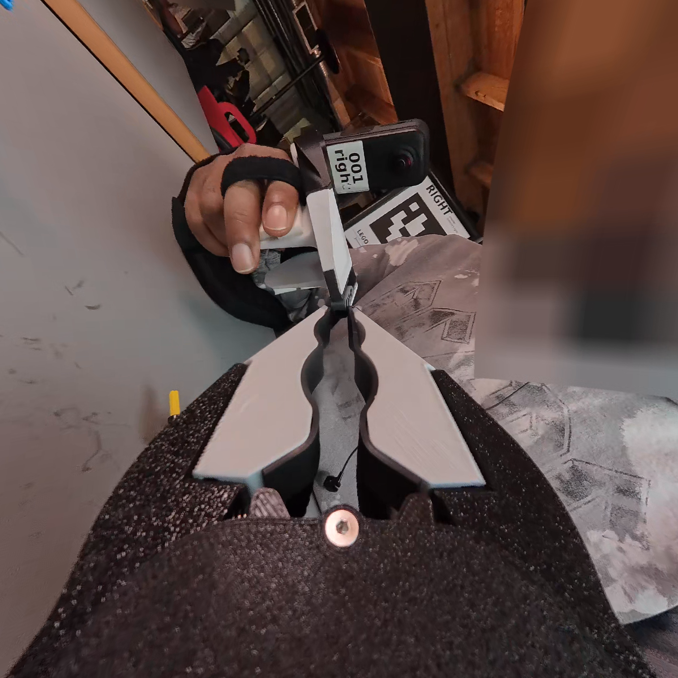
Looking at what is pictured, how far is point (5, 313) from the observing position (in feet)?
0.42

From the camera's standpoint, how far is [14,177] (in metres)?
0.17

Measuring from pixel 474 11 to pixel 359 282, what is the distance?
453.2 centimetres

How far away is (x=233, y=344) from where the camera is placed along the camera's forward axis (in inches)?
11.09

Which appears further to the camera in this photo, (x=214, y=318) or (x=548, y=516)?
(x=214, y=318)

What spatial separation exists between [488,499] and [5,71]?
1.334 feet

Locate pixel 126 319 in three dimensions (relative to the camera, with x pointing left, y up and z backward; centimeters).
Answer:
(13.6, 1.2, -18.6)

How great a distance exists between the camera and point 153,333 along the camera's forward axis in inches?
7.81

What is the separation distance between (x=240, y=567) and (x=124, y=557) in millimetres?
22

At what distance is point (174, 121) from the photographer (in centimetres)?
49.0

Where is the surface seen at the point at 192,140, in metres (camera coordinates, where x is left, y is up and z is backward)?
(0.260, 0.352, -0.519)

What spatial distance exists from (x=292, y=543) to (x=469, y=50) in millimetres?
4931

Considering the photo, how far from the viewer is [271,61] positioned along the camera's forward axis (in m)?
4.61

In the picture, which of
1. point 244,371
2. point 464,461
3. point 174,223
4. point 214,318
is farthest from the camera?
point 214,318

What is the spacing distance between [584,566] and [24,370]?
19.0 centimetres

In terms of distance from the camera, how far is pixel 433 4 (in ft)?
9.57

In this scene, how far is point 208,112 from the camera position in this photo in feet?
3.06

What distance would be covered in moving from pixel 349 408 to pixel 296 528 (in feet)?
0.80

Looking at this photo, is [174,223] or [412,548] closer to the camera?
[412,548]

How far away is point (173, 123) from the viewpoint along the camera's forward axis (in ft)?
1.61

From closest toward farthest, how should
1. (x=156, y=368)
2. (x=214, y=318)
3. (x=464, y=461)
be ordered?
(x=464, y=461) < (x=156, y=368) < (x=214, y=318)

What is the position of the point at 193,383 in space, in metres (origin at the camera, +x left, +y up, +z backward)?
(0.102, -0.031, -0.203)

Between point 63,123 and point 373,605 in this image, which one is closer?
point 373,605
